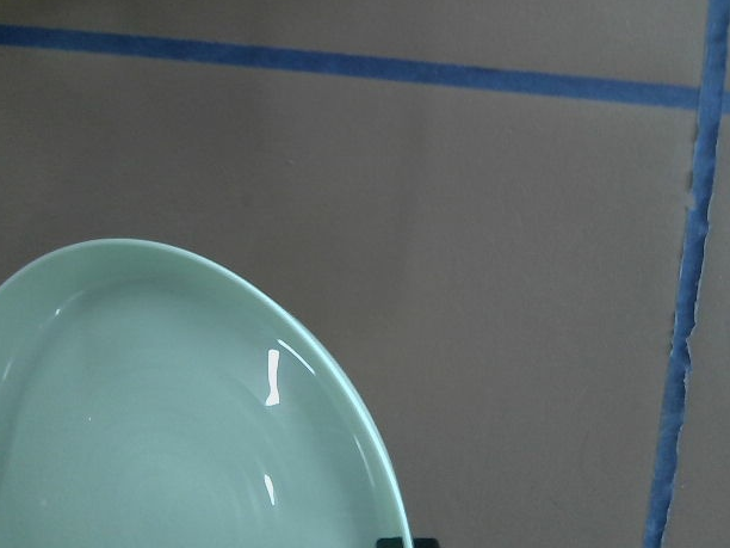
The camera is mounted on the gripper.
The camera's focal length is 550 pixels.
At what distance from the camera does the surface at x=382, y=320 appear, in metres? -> 0.257
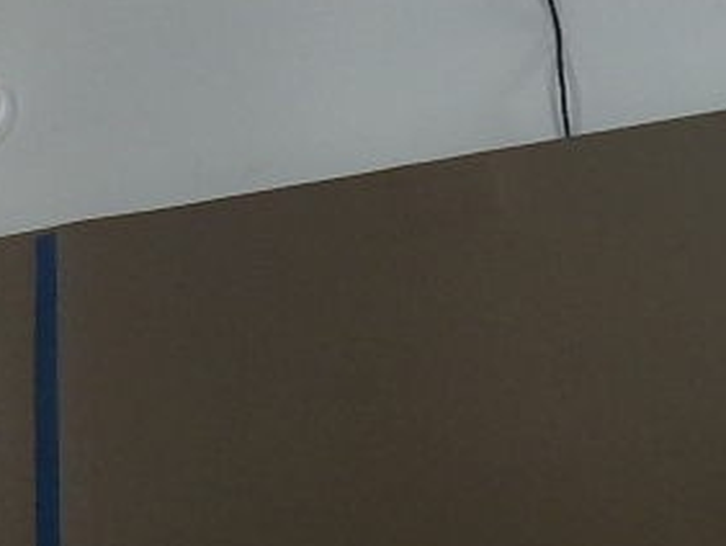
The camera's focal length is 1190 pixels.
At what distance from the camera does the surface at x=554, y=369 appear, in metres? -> 0.502
